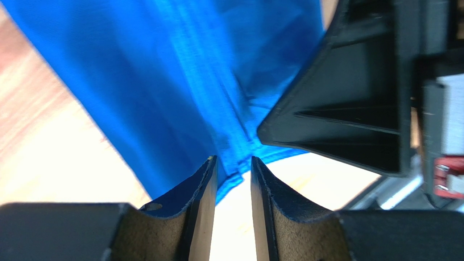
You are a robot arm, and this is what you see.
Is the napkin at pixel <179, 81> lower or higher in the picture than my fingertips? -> higher
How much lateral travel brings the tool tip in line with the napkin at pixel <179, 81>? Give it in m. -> left by 0.034 meters
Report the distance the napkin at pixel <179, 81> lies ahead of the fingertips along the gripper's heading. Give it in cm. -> 3.8 centimeters
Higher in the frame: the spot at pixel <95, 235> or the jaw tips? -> the jaw tips
